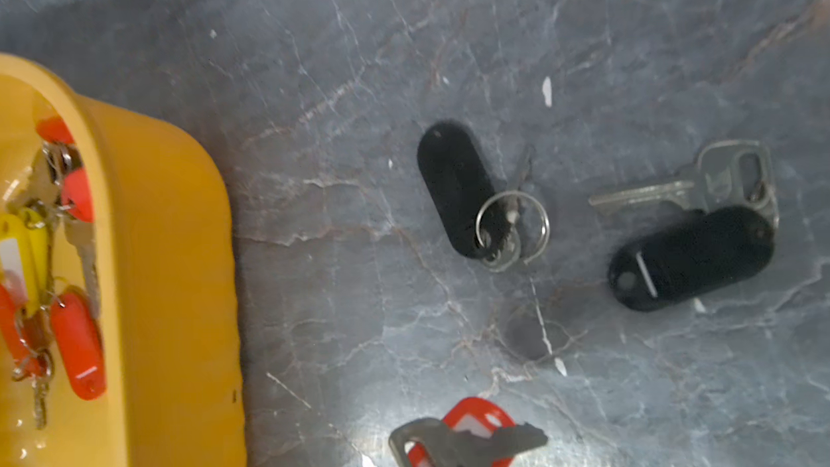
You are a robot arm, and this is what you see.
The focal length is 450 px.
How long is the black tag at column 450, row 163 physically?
Looks like 4.9 centimeters.
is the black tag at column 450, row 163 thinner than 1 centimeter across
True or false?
False.
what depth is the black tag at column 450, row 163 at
I'd estimate 16.2 centimeters.
